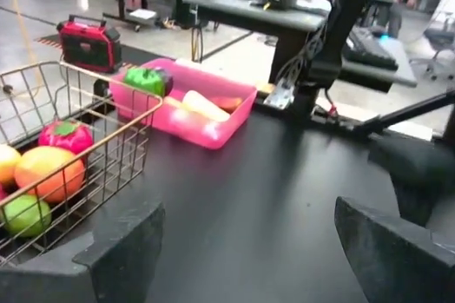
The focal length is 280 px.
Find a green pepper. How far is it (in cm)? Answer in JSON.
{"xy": [141, 78], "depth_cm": 54.2}
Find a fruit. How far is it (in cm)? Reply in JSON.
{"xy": [43, 160], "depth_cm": 33.9}
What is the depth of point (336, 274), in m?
0.34
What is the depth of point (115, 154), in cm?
47.4
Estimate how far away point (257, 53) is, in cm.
379.7
